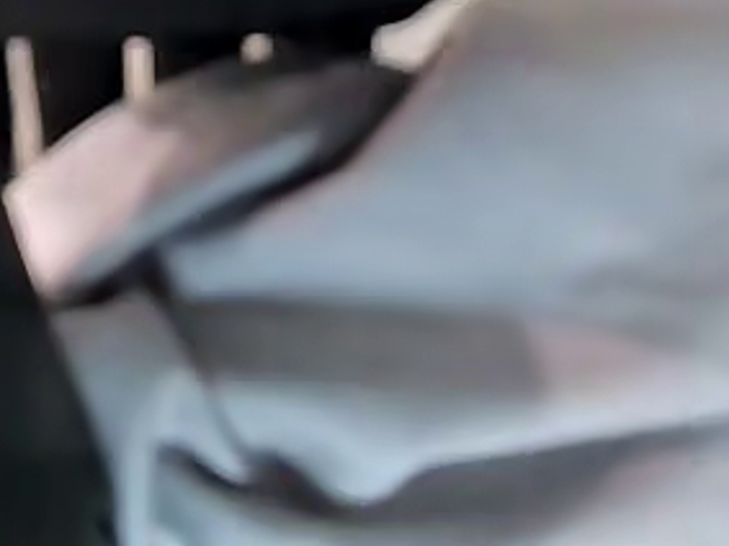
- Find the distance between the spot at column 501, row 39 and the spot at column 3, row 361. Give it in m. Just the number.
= 0.06
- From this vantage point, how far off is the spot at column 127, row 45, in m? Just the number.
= 0.10
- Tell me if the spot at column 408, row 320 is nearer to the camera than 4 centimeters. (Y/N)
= N
